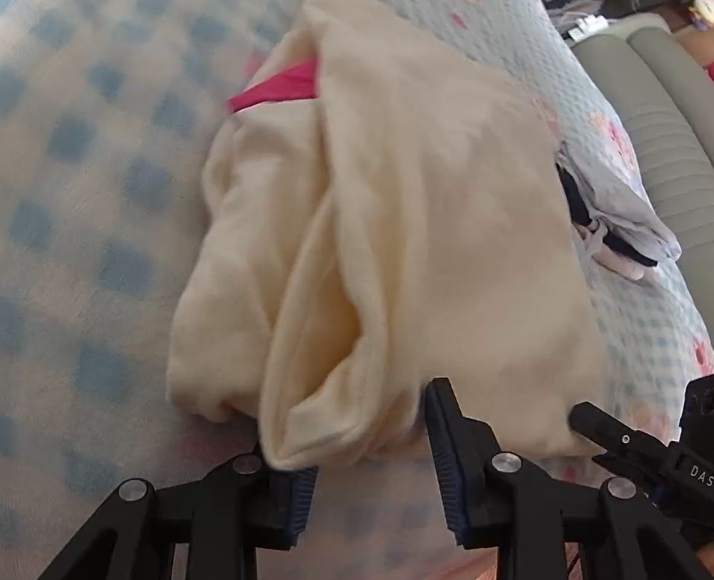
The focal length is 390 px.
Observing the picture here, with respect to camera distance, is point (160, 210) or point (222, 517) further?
point (160, 210)

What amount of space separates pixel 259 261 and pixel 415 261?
0.134ft

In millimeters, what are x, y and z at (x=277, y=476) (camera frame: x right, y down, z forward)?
(-18, 41, 79)

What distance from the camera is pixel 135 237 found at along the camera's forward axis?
0.092 metres

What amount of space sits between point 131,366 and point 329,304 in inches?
2.03

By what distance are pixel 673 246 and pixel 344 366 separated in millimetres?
557

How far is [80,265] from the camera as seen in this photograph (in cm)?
7.8

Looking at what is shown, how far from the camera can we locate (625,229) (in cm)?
40.1

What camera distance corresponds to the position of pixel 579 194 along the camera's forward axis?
41.0 cm

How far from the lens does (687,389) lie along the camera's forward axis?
0.235 meters

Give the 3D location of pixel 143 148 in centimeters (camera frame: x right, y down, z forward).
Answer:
(-6.5, -4.2, 9.9)

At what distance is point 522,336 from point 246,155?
13.5 centimetres

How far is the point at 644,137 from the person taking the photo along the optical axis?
0.862 meters

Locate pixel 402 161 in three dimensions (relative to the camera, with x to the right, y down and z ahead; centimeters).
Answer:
(1.4, -4.0, 11.6)

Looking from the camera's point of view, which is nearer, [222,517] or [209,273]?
[222,517]

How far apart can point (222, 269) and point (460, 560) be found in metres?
0.157

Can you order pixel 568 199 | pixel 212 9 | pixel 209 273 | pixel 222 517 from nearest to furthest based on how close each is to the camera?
pixel 222 517 < pixel 209 273 < pixel 212 9 < pixel 568 199

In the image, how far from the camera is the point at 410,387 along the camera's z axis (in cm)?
9.8

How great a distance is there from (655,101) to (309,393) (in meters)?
1.398

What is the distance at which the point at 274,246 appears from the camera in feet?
0.321

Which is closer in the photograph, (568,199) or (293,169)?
(293,169)

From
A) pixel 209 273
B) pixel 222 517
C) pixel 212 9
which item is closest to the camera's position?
pixel 222 517

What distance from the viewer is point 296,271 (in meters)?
0.093
